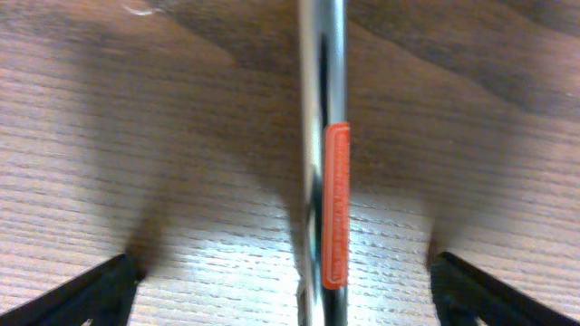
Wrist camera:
As for point <507, 84> and point <140, 313>, the farther away is point <140, 313>.
The distance between the lens and point <173, 70> is 0.078 m.
Point <504, 210> lies at roughly 0.093 m from the camera.
Measured from the camera, point <12, 165> is 0.087 m away.
The range from the camera to point <183, 127> is 0.083 m.
The camera sees point <303, 285> at a depth of 0.102 m.
The Euclidean distance from point <140, 313> to point <173, 70> measures 0.089 m.
Point <507, 84> and point <504, 210> sit about 0.040 m from each other.
